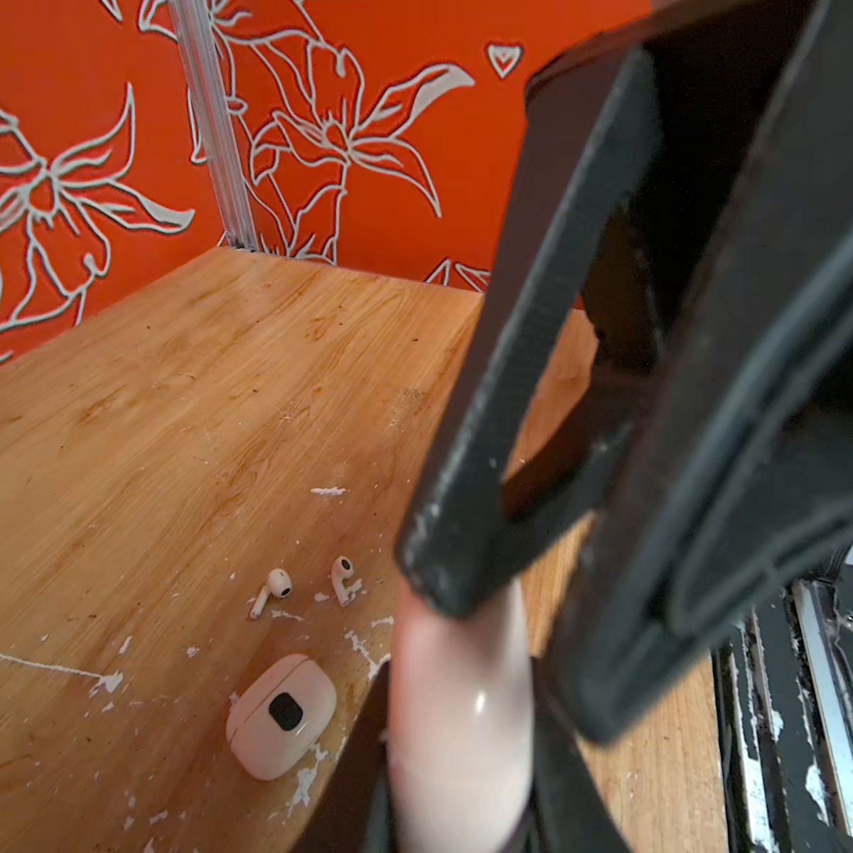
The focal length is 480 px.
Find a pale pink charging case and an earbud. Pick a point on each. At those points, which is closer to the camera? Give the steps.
Pale pink charging case: pixel (284, 709), depth ≈ 26.5 cm
Earbud: pixel (275, 588), depth ≈ 32.2 cm
Comparison: 26.5 < 32.2
Closer to the camera: pale pink charging case
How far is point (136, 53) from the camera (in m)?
0.615
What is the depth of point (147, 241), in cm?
68.3
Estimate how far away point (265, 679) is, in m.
0.267
